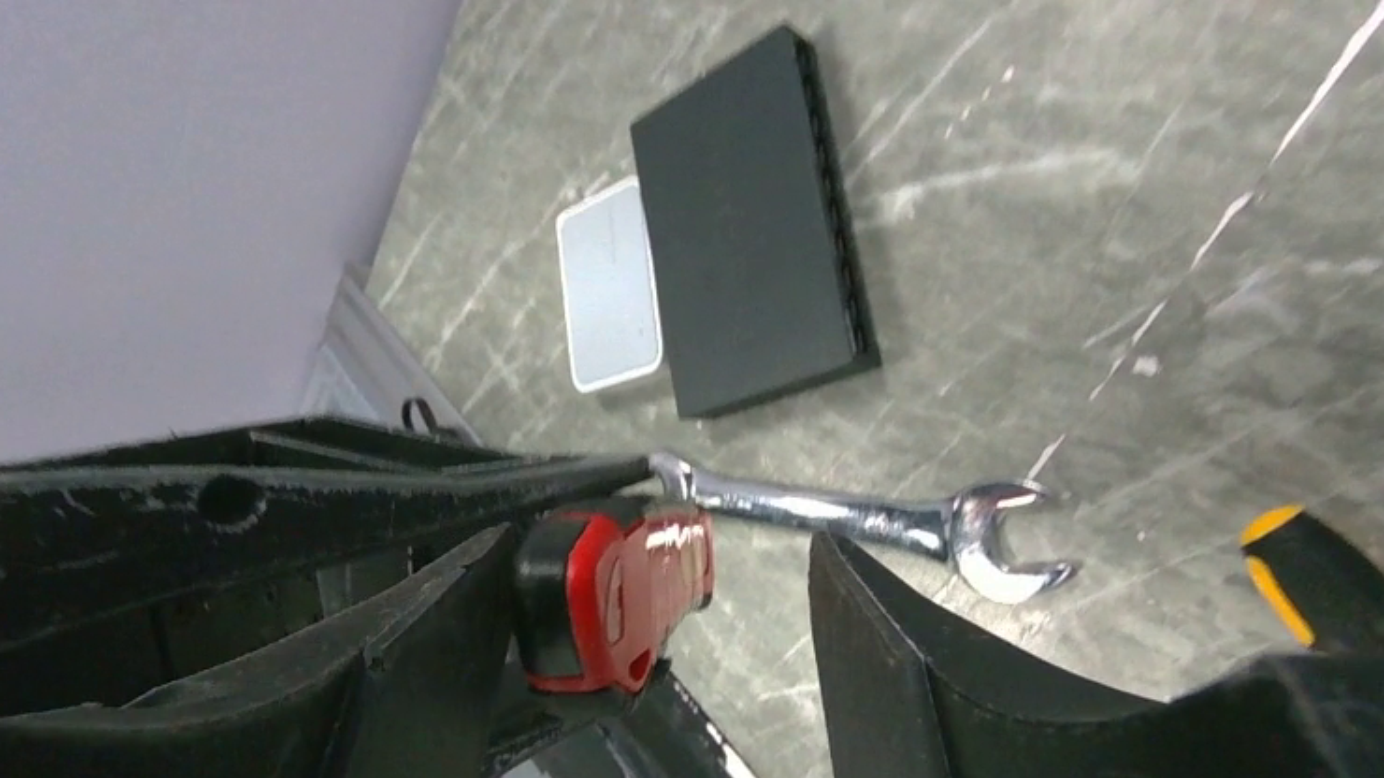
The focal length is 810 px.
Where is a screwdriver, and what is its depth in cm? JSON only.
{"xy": [1338, 603], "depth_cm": 22.9}
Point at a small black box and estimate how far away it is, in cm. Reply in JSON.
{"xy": [765, 322], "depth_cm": 36.5}
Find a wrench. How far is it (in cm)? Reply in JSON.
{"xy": [947, 528], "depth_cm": 33.0}
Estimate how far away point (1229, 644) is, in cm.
27.0
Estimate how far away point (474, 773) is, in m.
0.12
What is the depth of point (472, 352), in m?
0.55
